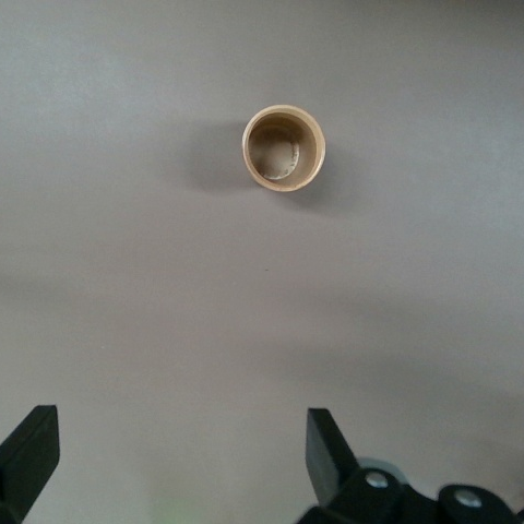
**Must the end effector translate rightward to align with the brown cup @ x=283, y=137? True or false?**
true

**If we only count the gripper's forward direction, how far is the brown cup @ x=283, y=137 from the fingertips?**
37 cm forward.

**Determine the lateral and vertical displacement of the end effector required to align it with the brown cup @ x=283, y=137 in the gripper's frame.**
10 cm right and 17 cm up.

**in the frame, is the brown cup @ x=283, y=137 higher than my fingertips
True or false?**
True.

